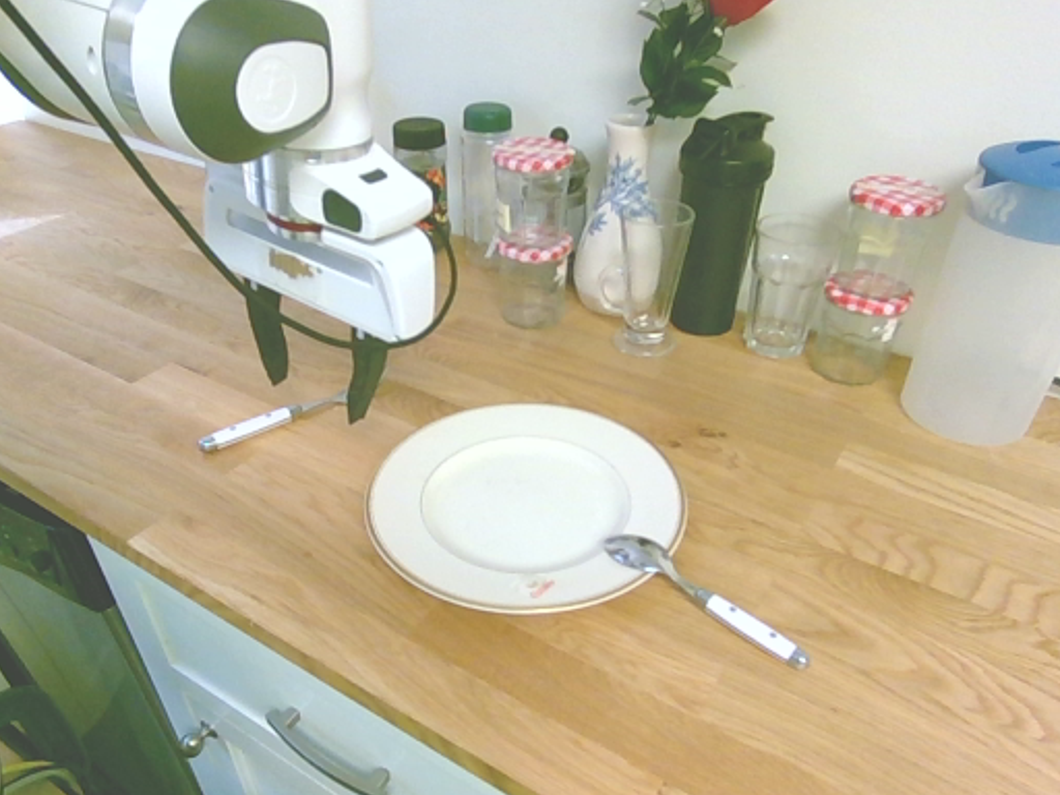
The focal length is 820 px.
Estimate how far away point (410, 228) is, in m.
0.551
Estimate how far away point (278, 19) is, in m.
0.417
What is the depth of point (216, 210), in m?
0.609
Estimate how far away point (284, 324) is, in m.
0.665
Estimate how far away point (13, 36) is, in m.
0.429
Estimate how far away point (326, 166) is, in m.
0.521
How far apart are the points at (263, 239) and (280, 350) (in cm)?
10.5
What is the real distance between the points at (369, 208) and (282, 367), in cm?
21.3
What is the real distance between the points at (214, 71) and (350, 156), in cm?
13.1
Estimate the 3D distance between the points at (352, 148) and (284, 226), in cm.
7.5
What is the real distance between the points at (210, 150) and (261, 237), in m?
0.165
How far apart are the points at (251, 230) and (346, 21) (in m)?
0.177
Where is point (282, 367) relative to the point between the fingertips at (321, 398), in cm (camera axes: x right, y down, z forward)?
-3.4, -2.6, 0.4
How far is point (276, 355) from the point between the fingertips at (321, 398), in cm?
5.0
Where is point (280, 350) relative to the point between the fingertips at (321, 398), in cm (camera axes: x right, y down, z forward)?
-3.2, -3.9, -0.7
